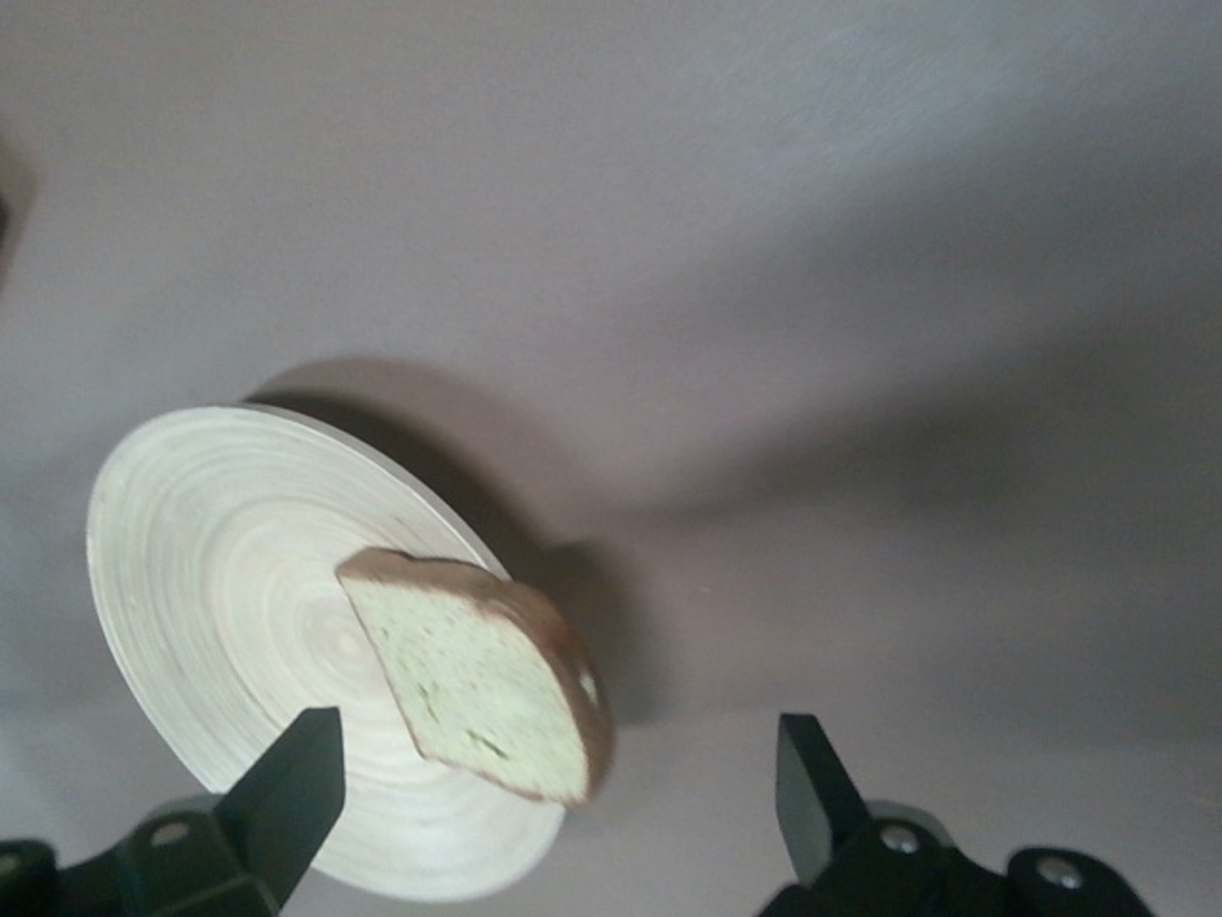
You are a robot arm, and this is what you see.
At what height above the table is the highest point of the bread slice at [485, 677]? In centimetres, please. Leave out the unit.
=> 6.3
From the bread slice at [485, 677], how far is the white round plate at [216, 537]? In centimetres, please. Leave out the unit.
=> 19.0
